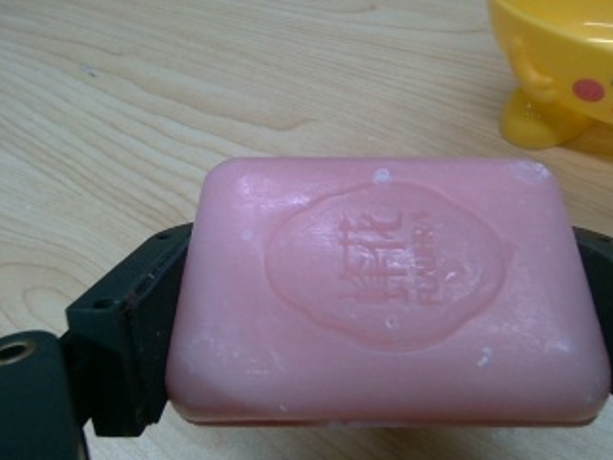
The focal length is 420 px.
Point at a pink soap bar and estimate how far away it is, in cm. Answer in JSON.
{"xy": [385, 307], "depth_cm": 6.9}
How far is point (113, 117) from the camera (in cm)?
21.5
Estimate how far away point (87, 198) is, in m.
0.188
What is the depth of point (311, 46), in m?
0.230
